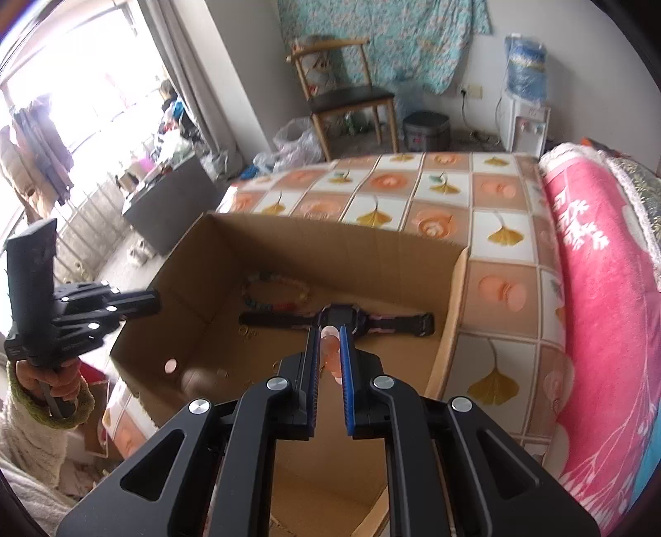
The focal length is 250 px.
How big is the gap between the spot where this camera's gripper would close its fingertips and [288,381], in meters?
0.05

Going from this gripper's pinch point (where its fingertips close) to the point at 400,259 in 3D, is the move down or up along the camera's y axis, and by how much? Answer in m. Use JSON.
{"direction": "up", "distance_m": 0.048}

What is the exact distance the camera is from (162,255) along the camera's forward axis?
1.32 metres

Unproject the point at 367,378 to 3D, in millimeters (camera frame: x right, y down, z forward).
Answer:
(14, 37, 84)

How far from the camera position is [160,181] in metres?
1.09

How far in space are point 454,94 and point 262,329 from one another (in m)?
1.72

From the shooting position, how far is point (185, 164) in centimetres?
112.6

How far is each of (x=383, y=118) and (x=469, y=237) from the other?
4.703 feet

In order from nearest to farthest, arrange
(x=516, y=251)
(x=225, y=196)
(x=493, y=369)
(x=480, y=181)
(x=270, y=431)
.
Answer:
(x=270, y=431)
(x=493, y=369)
(x=516, y=251)
(x=480, y=181)
(x=225, y=196)

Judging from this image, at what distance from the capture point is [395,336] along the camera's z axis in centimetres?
25.0

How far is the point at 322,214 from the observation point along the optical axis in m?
0.40

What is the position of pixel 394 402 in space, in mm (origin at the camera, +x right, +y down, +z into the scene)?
(20, 39, 67)

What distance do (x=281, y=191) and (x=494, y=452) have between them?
1.642ft

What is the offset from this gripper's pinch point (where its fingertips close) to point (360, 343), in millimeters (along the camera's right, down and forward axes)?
(33, 37, 126)

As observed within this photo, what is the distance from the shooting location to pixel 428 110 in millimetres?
1195

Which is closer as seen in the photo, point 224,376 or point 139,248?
point 224,376

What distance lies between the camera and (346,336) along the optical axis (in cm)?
10.6

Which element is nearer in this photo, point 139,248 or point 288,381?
point 288,381

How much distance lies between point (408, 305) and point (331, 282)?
0.09 m

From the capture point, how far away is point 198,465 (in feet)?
0.14

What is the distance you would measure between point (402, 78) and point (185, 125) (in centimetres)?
149.0

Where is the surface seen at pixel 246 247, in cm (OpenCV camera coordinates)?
(-10.6, -3.4, 31.8)

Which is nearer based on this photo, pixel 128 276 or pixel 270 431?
pixel 270 431

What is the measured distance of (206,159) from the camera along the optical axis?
61.50 inches

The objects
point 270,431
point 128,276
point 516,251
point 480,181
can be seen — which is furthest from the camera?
point 128,276

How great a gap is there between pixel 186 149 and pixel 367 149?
1089 mm

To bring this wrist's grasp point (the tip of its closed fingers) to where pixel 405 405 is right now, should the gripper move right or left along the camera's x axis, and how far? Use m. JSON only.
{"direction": "right", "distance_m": 0.022}
